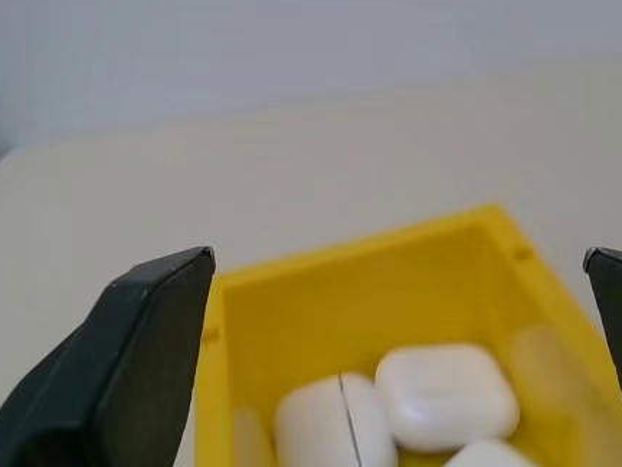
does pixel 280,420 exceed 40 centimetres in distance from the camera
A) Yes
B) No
B
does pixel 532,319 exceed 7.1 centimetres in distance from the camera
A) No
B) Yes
B
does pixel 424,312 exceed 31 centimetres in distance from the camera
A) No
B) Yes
A
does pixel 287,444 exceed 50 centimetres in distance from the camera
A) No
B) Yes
A
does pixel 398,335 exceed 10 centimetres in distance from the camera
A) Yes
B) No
A
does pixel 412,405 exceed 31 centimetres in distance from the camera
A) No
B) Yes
A
